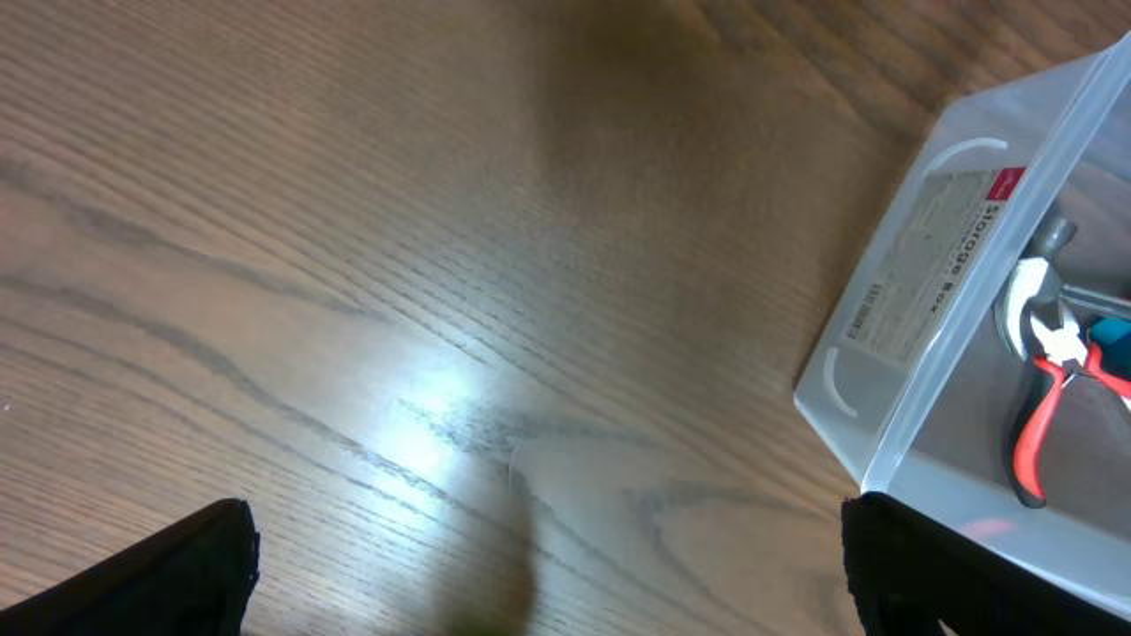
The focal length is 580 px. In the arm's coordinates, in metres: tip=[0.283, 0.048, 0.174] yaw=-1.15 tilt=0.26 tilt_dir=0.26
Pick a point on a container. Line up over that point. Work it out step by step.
Container: pixel (909, 387)
Going straight down, the gripper lands at: (551, 313)
Error right in the picture ≈ 0.119 m
Error up in the picture ≈ -0.006 m
Picture right, in the arm's axes = (cos(yaw), sin(yaw)) = (cos(-1.15), sin(-1.15)) = (0.408, -0.913)
Picture up, in the arm's axes = (-sin(yaw), cos(yaw)) = (0.913, 0.408)
Move = error right · picture right + error up · picture up = 0.119 · (0.408, -0.913) + (-0.006) · (0.913, 0.408) = (0.043, -0.111) m
New position = tip + move = (0.283, 0.048) + (0.043, -0.111) = (0.326, -0.063) m
Distance to move = √(0.043² + (-0.111)²) = 0.119 m
Lined up already (within 0.02 m)? 0.119 ≥ 0.02, so no
